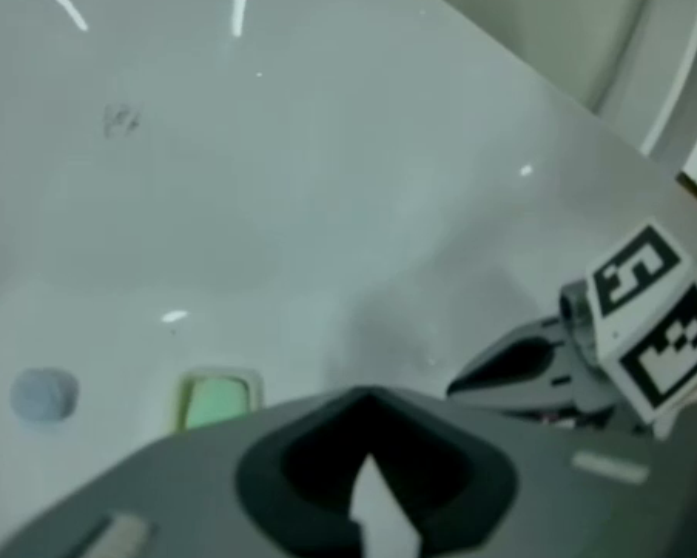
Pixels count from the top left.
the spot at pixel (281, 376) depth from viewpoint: 25.4 centimetres
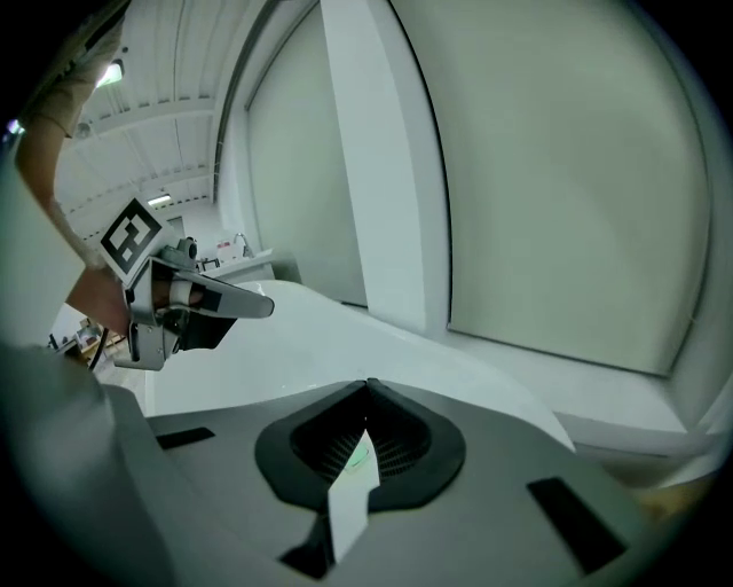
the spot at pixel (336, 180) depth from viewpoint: 65.6 centimetres
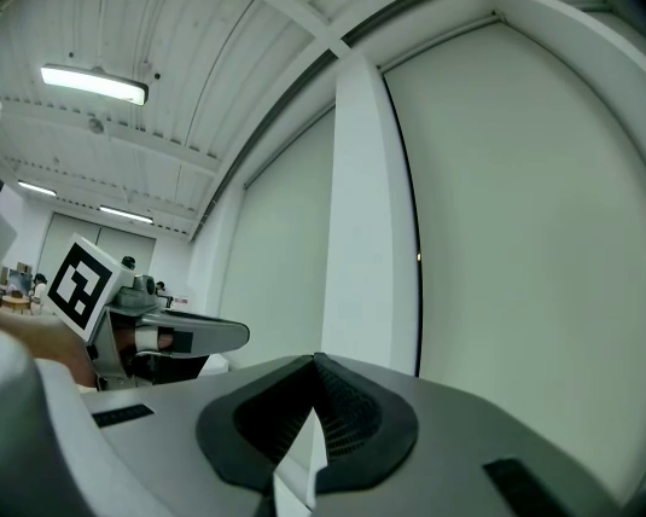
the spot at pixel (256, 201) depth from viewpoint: 155.2 centimetres
